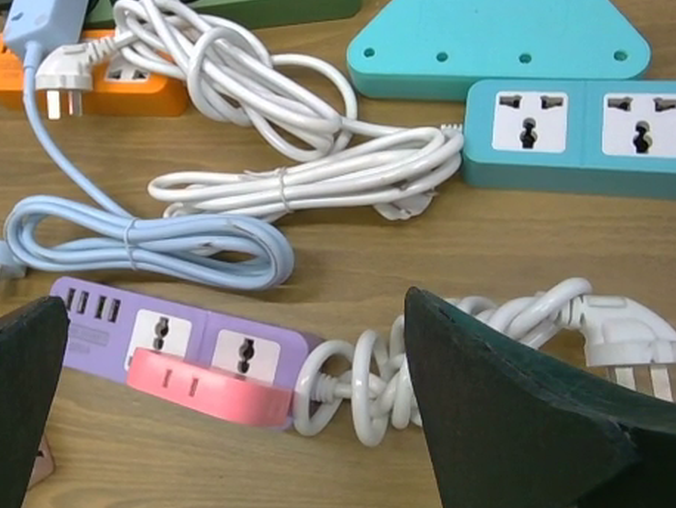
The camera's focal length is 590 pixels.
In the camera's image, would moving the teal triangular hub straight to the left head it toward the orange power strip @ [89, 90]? Yes
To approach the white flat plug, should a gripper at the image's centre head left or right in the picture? Right
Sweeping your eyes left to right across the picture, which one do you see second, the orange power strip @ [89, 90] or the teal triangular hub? The teal triangular hub
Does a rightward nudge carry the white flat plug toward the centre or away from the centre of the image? Away from the centre
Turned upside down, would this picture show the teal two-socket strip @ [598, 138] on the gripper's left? Yes
